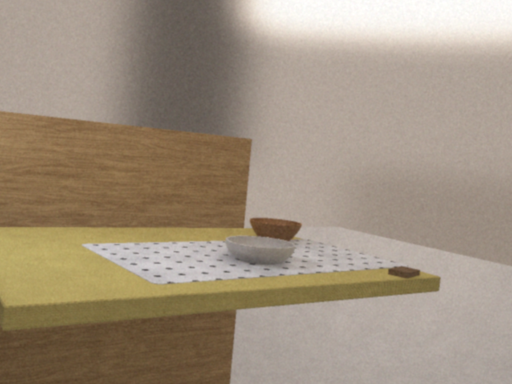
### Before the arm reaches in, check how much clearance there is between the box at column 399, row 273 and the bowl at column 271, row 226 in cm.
26.7

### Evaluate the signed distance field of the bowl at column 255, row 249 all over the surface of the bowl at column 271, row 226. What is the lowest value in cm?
13.9

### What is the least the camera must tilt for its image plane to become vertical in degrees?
4

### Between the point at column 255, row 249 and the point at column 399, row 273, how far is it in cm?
26.8

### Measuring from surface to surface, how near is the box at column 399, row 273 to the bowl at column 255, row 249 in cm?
17.4

